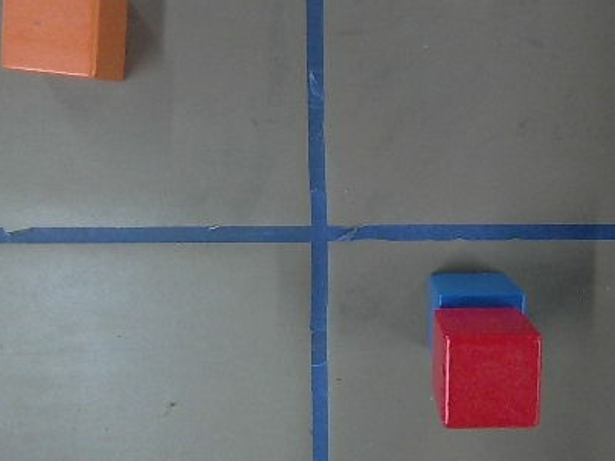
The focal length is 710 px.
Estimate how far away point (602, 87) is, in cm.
42.7
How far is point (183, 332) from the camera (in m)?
0.443
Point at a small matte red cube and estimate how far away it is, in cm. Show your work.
Pixel: (486, 347)
Endpoints: (486, 309), (486, 426)
Apparent size = 426 − 309 = 117 px
Physical size ≈ 6.2 cm
Distance = focal length × physical size / apparent size = 710 × 6.2 / 117 = 37.6 cm
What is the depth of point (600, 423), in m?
0.462
